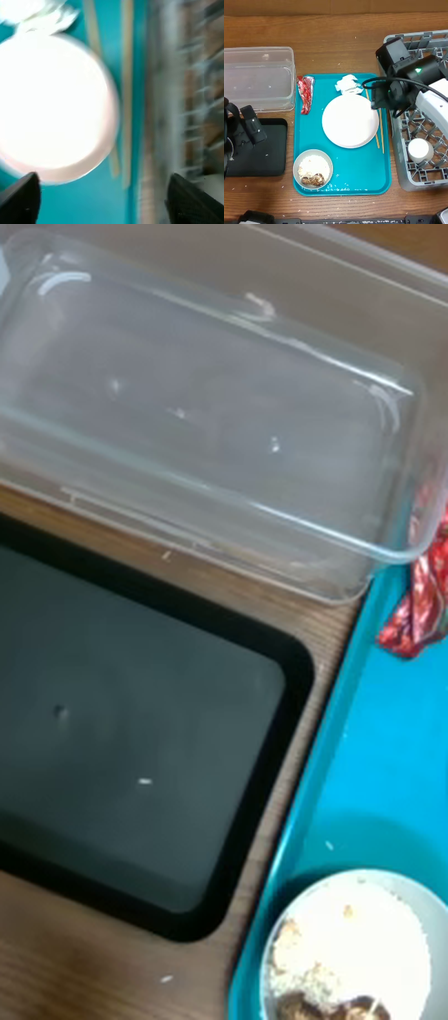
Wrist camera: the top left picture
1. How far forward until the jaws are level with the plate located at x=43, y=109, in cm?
About 16.8 centimetres
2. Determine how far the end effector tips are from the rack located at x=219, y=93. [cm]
About 19.6 centimetres
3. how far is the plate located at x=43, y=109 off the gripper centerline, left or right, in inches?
Left 3.1 inches
